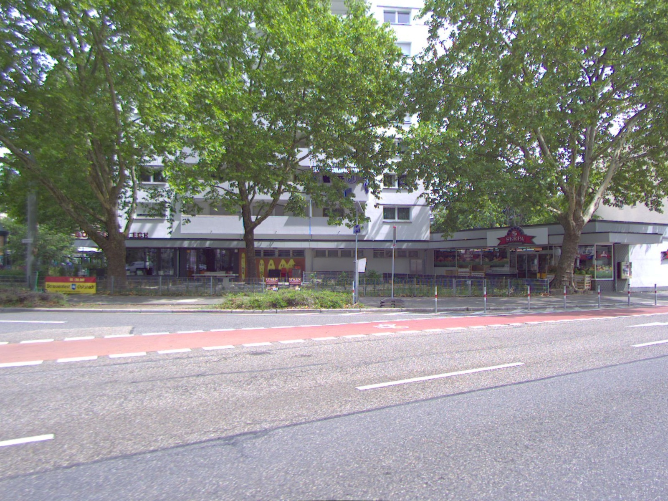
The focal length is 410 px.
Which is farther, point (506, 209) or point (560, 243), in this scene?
point (506, 209)

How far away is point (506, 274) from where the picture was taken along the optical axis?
936 inches

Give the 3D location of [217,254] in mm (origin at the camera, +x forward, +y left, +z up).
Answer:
(40000, 11269, -346)

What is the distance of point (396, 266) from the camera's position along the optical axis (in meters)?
35.0

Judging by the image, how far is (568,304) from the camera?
15832mm

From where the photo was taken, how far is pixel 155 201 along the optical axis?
29.5 m

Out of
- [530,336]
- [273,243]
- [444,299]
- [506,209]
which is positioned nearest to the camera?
[530,336]

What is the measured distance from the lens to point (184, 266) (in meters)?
33.9

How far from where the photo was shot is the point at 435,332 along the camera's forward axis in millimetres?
8688

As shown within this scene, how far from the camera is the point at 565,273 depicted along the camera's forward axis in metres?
22.7

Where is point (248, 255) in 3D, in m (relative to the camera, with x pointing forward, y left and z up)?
(28.79, 5.94, -0.34)

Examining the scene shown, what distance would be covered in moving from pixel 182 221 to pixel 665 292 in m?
32.7

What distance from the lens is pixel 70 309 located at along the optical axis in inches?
527

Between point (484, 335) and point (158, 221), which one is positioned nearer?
point (484, 335)

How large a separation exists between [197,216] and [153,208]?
3.85m

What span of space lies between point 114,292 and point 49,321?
10.1 m

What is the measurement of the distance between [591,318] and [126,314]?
1323 cm

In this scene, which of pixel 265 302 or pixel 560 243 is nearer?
pixel 265 302

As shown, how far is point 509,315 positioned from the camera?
11.9 m

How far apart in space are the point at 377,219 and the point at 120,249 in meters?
19.8

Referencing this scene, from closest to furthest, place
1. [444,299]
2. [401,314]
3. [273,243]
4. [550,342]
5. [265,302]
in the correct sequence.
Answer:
[550,342] → [401,314] → [265,302] → [444,299] → [273,243]

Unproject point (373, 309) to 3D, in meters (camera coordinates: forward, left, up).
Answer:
(13.61, -1.32, -1.89)

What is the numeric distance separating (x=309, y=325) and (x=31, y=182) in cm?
2028
